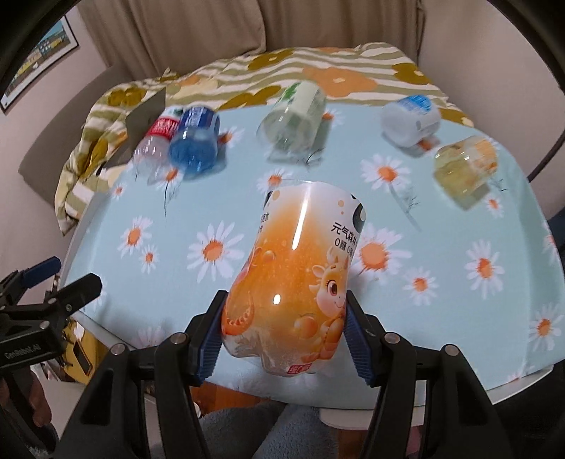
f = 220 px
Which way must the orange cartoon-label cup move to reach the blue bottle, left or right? Left
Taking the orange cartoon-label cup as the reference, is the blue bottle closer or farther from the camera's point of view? Farther
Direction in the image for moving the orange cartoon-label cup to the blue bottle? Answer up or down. Up
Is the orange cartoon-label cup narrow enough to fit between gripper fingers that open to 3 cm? No
